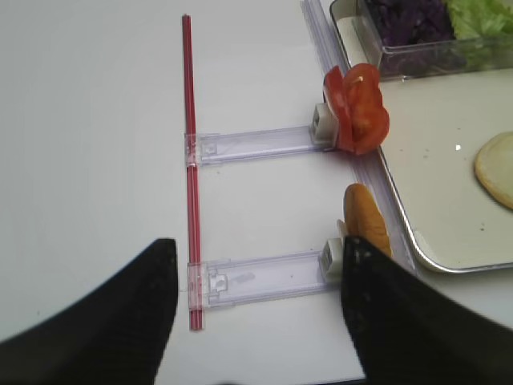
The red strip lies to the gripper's left.
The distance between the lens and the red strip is 38 centimetres.
